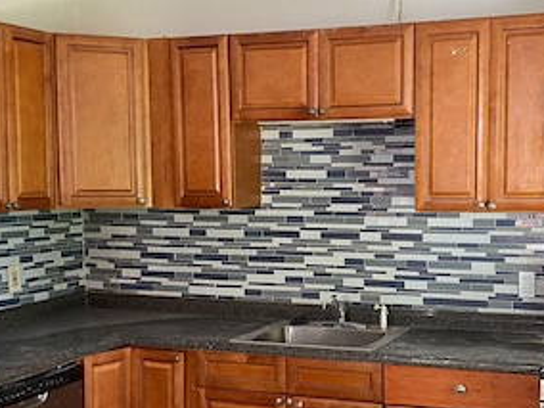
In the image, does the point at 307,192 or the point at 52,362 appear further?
the point at 307,192

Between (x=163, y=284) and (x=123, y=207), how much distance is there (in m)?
0.58

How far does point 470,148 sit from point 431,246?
0.56 meters

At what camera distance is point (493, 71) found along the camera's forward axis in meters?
3.56

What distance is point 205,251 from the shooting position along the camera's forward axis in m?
4.50

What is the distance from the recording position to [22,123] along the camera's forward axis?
12.8 feet

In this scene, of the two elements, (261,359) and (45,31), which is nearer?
(261,359)

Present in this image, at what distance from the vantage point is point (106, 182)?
13.6ft

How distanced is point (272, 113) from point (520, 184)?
108 centimetres

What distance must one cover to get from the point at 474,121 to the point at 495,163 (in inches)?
7.2

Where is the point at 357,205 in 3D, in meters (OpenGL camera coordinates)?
(0.38, -0.01, -4.15)

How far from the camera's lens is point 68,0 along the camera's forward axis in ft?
15.6

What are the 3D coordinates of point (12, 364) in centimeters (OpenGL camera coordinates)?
(-94, -59, -343)

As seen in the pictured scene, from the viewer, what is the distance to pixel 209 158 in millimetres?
4089

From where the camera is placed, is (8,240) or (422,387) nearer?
(422,387)

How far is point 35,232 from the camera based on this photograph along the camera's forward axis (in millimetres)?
4478

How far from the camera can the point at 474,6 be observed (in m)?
3.91

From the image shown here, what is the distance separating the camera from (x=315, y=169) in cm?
423

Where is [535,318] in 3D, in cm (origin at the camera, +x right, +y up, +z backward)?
(109, -48, -379)

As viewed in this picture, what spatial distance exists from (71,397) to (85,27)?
1.96m

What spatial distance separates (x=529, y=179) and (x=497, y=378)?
30.4 inches
